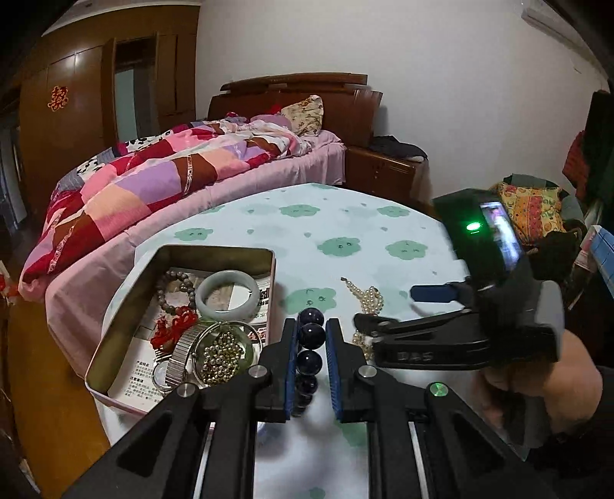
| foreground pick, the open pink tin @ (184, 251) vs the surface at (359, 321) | the surface at (359, 321) |
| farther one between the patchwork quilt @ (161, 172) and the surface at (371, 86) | the surface at (371, 86) |
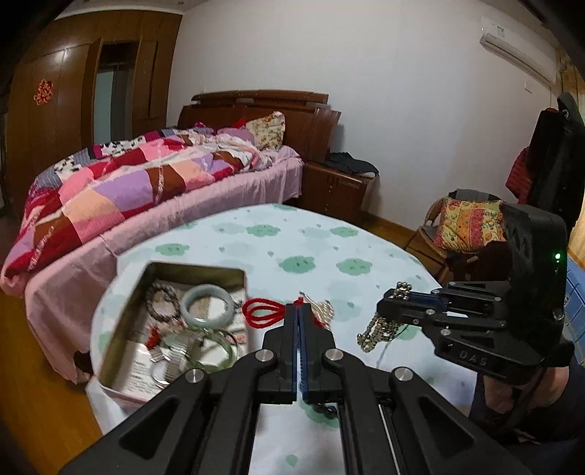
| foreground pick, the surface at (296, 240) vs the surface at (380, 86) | the surface at (296, 240) |
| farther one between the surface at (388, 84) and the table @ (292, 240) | the surface at (388, 84) |
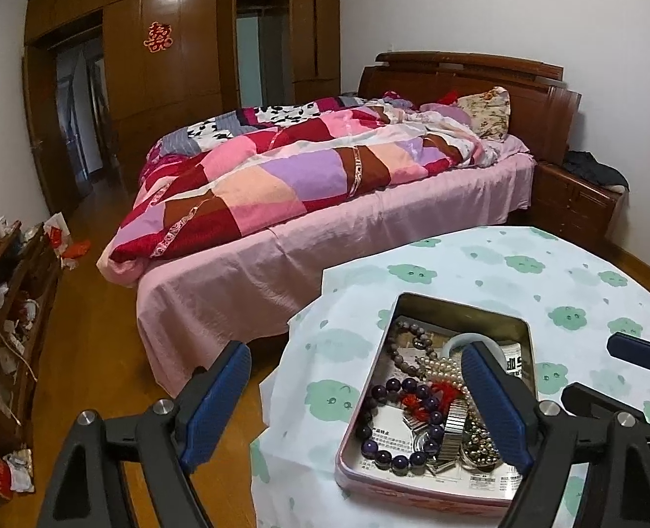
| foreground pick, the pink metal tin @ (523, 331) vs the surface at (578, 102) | the pink metal tin @ (523, 331) |
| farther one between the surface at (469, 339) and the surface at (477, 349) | the surface at (469, 339) |
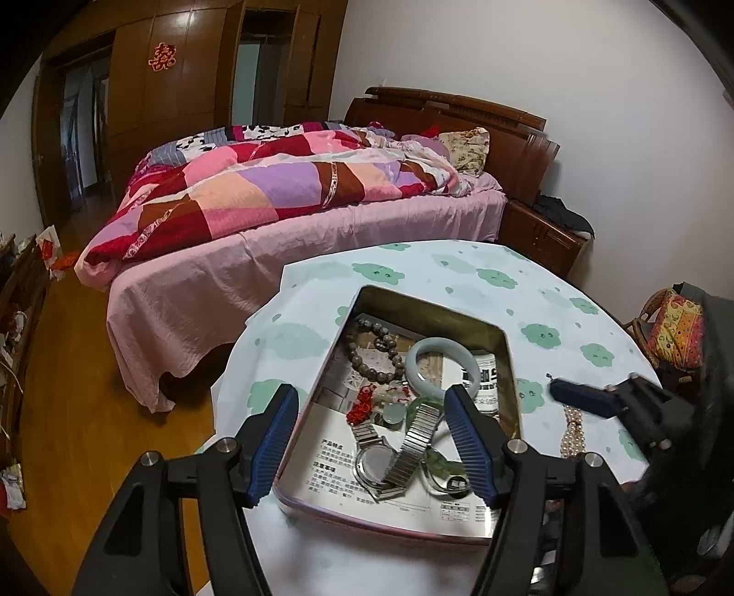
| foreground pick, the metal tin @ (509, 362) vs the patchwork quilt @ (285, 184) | the metal tin |
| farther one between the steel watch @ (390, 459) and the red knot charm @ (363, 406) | the red knot charm |
